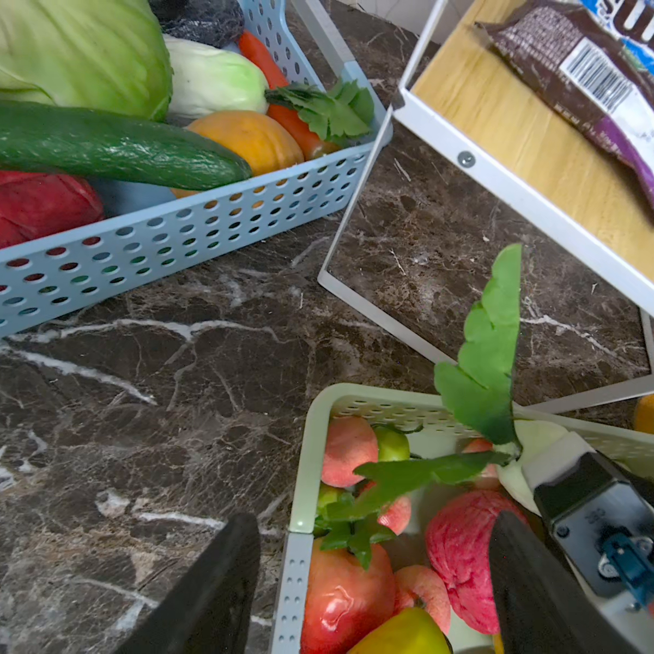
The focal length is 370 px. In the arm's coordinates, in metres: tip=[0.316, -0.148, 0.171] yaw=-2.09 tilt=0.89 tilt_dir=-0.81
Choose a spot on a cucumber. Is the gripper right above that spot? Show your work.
Cucumber: pixel (23, 140)
Where the gripper would land: (309, 514)
Offset right in the image ≈ -0.139 m
Offset up in the image ≈ 0.147 m
Image right, in the arm's axes = (cos(yaw), sin(yaw)) = (cos(-2.09), sin(-2.09)) = (-0.496, -0.868)
Image up, in the arm's axes = (-sin(yaw), cos(yaw)) = (0.868, -0.496)
Move = offset right · image right + offset up · image up = -0.139 · (-0.496, -0.868) + 0.147 · (0.868, -0.496) = (0.197, 0.048) m
Goal = tip + move = (0.316, -0.148) + (0.197, 0.048) = (0.513, -0.100) m
Distance to move = √(0.197² + 0.048²) = 0.203 m
Lined up (within 0.02 m)? 0.203 ≥ 0.02, so no
